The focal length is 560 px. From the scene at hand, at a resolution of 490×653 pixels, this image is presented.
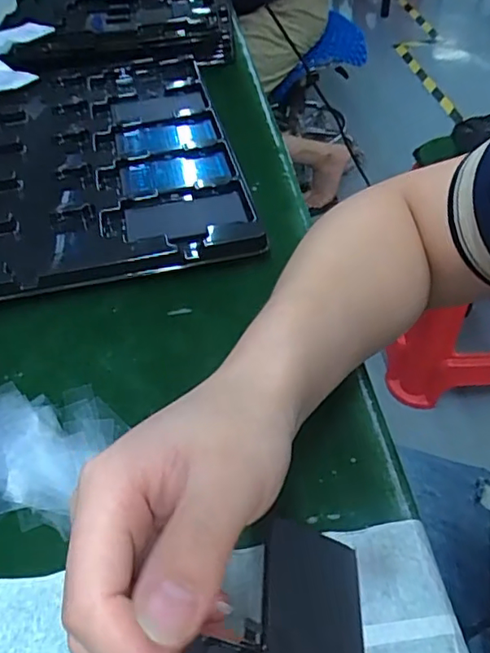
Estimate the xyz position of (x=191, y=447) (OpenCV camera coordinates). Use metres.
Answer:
(-0.016, 0.036, 0.168)

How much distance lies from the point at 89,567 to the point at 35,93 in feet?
1.84

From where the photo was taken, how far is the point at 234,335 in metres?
0.36

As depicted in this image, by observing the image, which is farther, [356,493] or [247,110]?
[247,110]

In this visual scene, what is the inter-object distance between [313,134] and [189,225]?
4.614 feet

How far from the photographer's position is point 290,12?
126.9 centimetres

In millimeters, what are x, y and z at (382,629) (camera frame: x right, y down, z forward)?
(59, 129, 238)

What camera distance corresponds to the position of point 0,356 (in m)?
0.35

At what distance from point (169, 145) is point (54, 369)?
244mm

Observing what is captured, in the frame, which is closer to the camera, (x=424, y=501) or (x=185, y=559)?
(x=185, y=559)

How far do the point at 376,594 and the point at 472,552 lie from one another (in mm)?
264

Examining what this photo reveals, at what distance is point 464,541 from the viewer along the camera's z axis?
1.555ft

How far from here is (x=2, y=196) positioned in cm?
44.9

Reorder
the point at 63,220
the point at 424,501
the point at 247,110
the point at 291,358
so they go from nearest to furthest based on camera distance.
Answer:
the point at 291,358 → the point at 63,220 → the point at 424,501 → the point at 247,110

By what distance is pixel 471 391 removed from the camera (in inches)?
45.72

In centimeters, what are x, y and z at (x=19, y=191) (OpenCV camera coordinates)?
(-18.1, -10.8, 45.3)

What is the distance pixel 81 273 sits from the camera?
0.37 m

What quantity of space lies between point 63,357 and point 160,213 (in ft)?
0.45

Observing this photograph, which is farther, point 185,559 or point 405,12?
point 405,12

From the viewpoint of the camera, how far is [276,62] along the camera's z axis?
4.228 ft

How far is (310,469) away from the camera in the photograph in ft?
0.96

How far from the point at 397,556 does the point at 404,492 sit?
0.111 feet

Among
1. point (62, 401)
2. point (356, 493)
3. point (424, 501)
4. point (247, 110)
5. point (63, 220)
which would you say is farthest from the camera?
point (247, 110)
